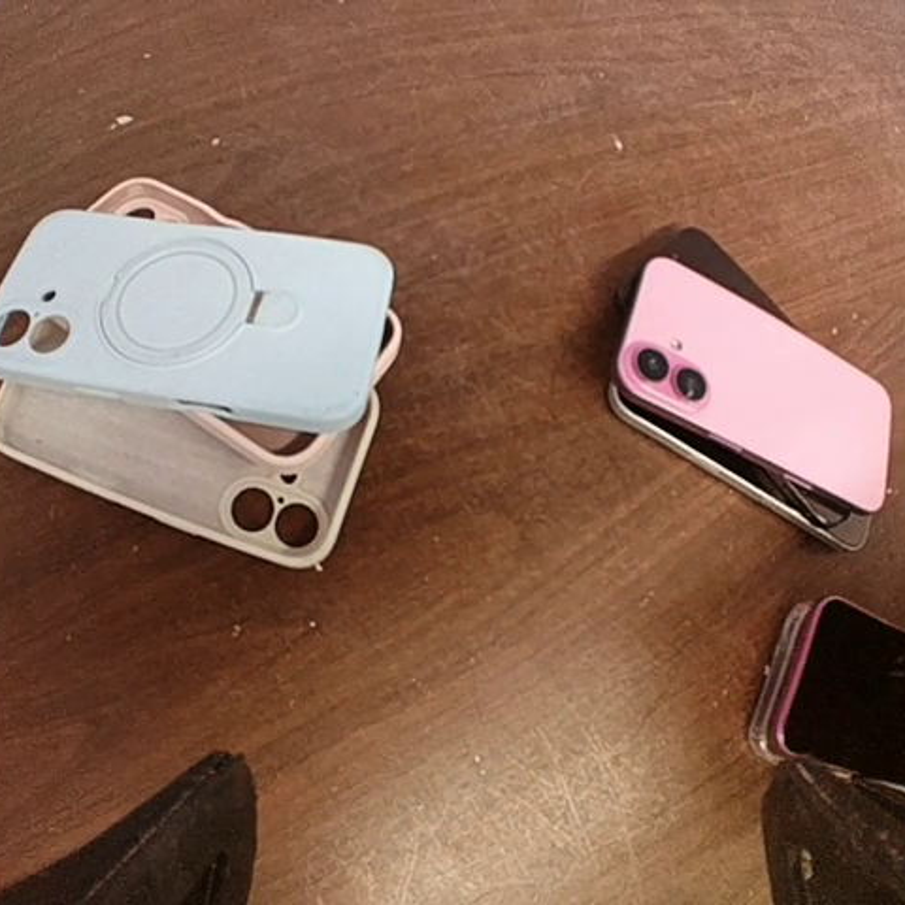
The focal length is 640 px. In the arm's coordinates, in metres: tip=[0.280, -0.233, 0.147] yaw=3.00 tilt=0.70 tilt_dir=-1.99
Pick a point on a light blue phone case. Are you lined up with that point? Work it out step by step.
Light blue phone case: pixel (238, 325)
Going straight down, the gripper lands at: (427, 703)
Gap right in the image ≈ -0.072 m
Gap up in the image ≈ 0.124 m
Image right, in the arm's axes = (cos(yaw), sin(yaw)) = (cos(3.00), sin(3.00)) = (-0.990, 0.141)
Image up, in the arm's axes = (-sin(yaw), cos(yaw)) = (-0.141, -0.990)
Move = gap right × image right + gap up × image up = -0.072 × (-0.990, 0.141) + 0.124 × (-0.141, -0.990) = (0.054, -0.133) m
Target = tip + move = (0.280, -0.233) + (0.054, -0.133) = (0.334, -0.366) m
Distance to move = √(0.054² + (-0.133)²) = 0.144 m
Lined up (within 0.02 m)? 0.144 ≥ 0.02, so no
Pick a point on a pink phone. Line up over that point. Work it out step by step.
Pink phone: pixel (707, 362)
Going straight down, the gripper lands at: (427, 703)
Gap right in the image ≈ 0.107 m
Gap up in the image ≈ 0.134 m
Image right, in the arm's axes = (cos(yaw), sin(yaw)) = (cos(3.00), sin(3.00)) = (-0.990, 0.141)
Image up, in the arm's axes = (-sin(yaw), cos(yaw)) = (-0.141, -0.990)
Move = gap right × image right + gap up × image up = 0.107 × (-0.990, 0.141) + 0.134 × (-0.141, -0.990) = (-0.125, -0.118) m
Target = tip + move = (0.280, -0.233) + (-0.125, -0.118) = (0.155, -0.351) m
Distance to move = √((-0.125)² + (-0.118)²) = 0.172 m
Lined up before moving (within 0.02 m)? 0.172 ≥ 0.02, so no
